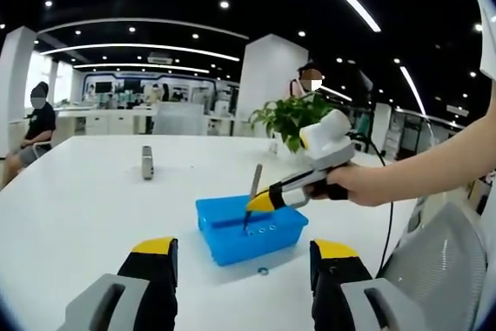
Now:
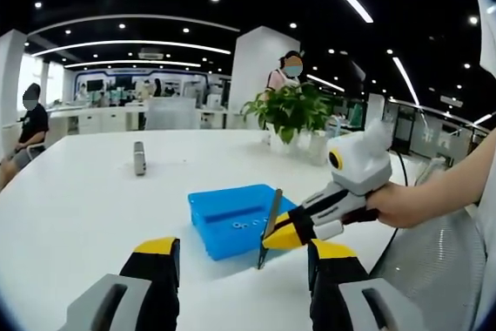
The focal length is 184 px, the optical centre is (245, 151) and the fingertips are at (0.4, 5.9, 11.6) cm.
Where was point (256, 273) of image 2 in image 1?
[261, 279]
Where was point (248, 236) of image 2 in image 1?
[254, 243]
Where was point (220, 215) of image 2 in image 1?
[227, 222]
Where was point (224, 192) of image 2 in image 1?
[231, 199]
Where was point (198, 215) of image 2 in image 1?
[205, 221]
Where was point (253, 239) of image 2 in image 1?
[259, 246]
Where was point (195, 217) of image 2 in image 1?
[202, 222]
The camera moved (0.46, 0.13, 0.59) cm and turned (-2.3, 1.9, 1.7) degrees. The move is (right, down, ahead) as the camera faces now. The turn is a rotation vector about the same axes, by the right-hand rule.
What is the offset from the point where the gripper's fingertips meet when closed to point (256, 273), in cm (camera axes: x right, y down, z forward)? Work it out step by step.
Match in image 1: (261, 279)
Lens distortion: too large to triangulate
Depth by eye ≈ 21.3 cm
Right of the camera ≈ 1.5 cm
Down from the camera ≈ 16.9 cm
Offset = (right, down, depth) − fingertips = (1.5, 16.9, 21.3) − (0.4, 5.9, 11.6) = (1.1, 11.0, 9.7) cm
Between the fingers? no
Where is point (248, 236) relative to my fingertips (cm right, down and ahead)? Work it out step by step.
Match in image 1: (254, 243)
Lens distortion: small
Corrected for the turn = (254, 243) rotated by (2.3, -1.9, -1.7) degrees = (250, 234)
Shift in x = 250 − 248 = 2 px, too small to triangulate
Depth by eye ≈ 23.8 cm
Right of the camera ≈ 0.4 cm
Down from the camera ≈ 11.9 cm
Offset = (right, down, depth) − fingertips = (0.4, 11.9, 23.8) − (0.4, 5.9, 11.6) = (0.0, 6.0, 12.2) cm
Between the fingers? no
